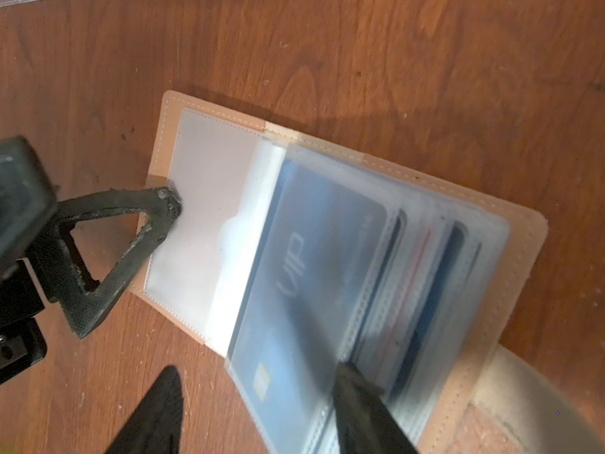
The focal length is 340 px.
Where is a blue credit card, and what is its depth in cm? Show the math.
Position in the image: (320, 247)
Edges: (263, 436), (340, 184)
Size in pixels = √((340 − 263)² + (436 − 184)²) = 264 px
Real size ≈ 8.9 cm
Depth = focal length × real size ÷ size in pixels = 340 × 8.9 ÷ 264 = 11.5 cm
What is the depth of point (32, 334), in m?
0.176
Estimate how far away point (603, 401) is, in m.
0.097
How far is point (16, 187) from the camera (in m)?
0.074
